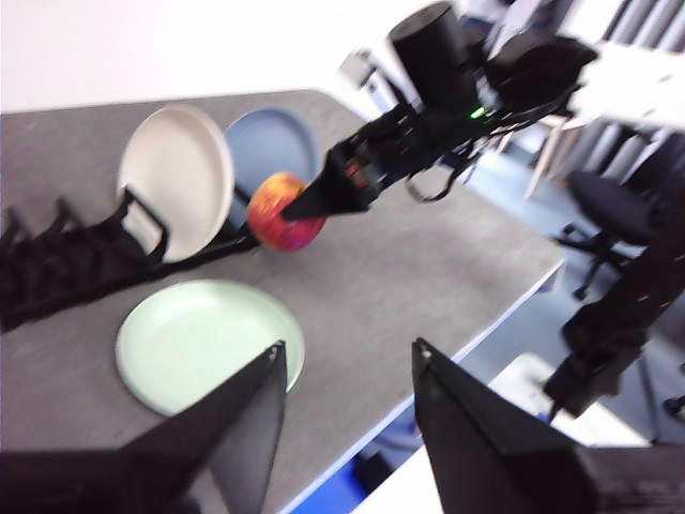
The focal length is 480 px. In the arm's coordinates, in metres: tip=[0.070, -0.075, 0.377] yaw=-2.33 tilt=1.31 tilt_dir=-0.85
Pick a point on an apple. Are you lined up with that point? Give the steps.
Apple: at (276, 210)
Spot straight below the gripper: below the image
Error right in the image ≈ -0.025 m
Error up in the image ≈ 0.365 m
Image right, in the arm's axes = (cos(yaw), sin(yaw)) = (cos(-2.33), sin(-2.33)) = (-0.688, -0.725)
Image up, in the arm's axes = (-sin(yaw), cos(yaw)) = (0.725, -0.688)
Move = error right × image right + error up × image up = -0.025 × (-0.688, -0.725) + 0.365 × (0.725, -0.688) = (0.282, -0.233) m
Target = tip + move = (0.070, -0.075) + (0.282, -0.233) = (0.352, -0.308) m
Distance to move = √(0.282² + (-0.233)²) = 0.366 m
Lined up (within 0.02 m)? 0.366 ≥ 0.02, so no
